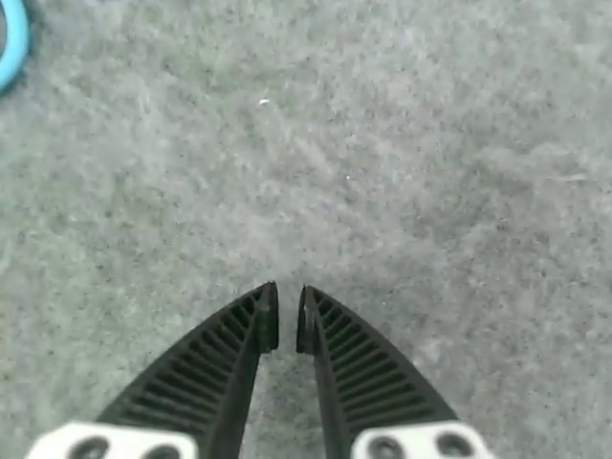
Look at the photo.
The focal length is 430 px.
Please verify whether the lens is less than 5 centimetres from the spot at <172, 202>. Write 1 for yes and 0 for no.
0
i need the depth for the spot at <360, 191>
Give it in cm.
Roughly 14.3 centimetres.
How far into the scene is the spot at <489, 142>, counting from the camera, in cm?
It's about 15.2 centimetres away.
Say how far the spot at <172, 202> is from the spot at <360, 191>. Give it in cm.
About 6.1 centimetres, straight-line.
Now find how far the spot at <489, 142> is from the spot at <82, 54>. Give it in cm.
My estimate is 13.7 centimetres.
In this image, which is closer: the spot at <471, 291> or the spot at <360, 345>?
The spot at <360, 345>, it seems.
